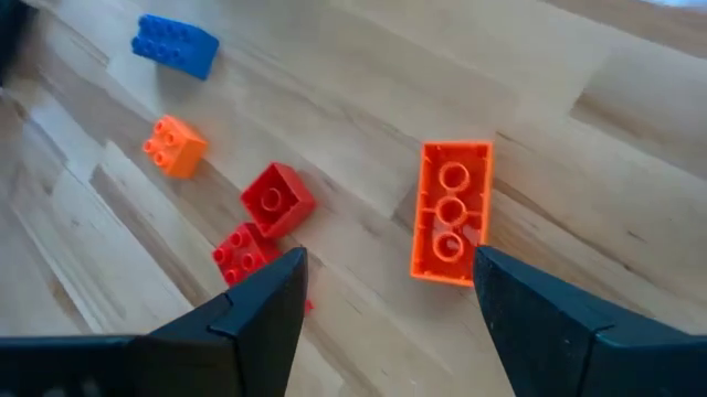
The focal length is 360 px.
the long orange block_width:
33 millimetres
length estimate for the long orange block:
64 millimetres
